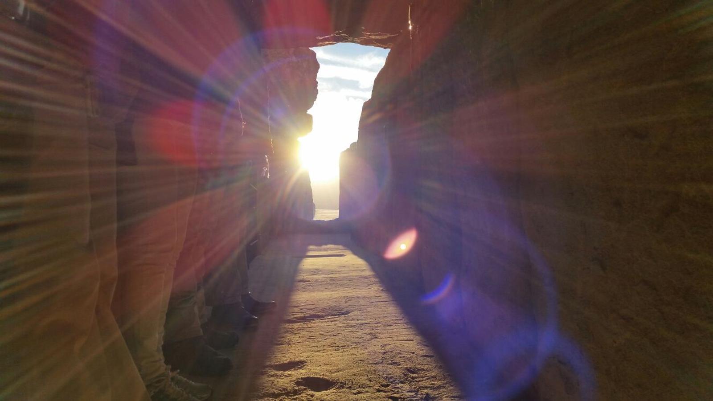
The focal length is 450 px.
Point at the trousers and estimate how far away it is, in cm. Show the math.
Position in the image: (151, 235)
Endpoints: (149, 390), (162, 118)
Span in pixels = √((162 − 149)² + (390 − 118)²) = 272 px
True span ≈ 85.4 cm
Depth = focal length × true span / span in pixels = 450 × 85.4 / 272 = 141.3 cm
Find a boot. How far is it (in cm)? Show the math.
Position in the image: (196, 358)
Endpoints: (163, 348), (231, 367)
Span in pixels = √((231 − 163)² + (367 − 348)²) = 71 px
True span ≈ 25.9 cm
Depth = focal length × true span / span in pixels = 450 × 25.9 / 71 = 164.2 cm
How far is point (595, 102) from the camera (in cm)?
111.2
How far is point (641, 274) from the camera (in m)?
1.01
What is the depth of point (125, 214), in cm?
137.2
